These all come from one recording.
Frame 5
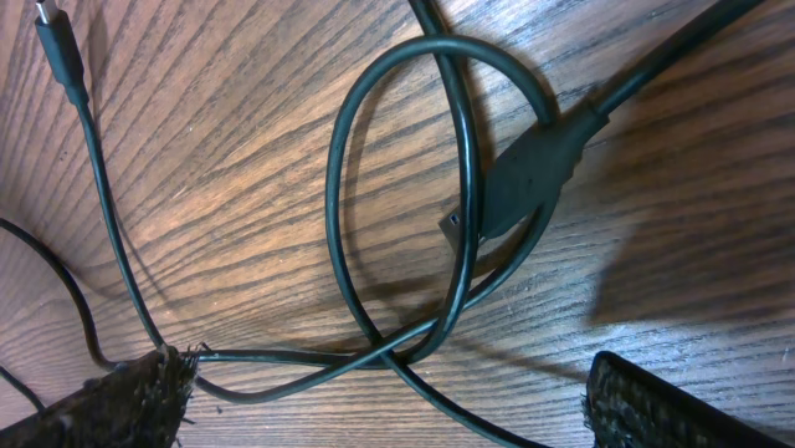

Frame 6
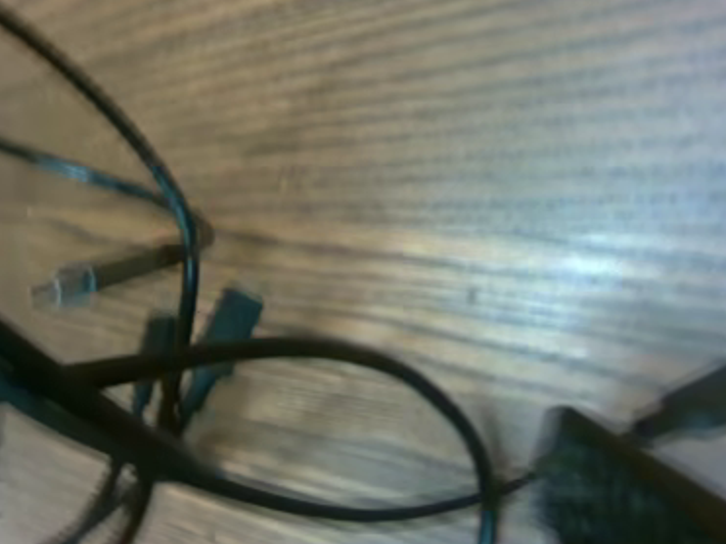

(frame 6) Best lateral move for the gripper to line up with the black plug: right.
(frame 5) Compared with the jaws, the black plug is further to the left in the image.
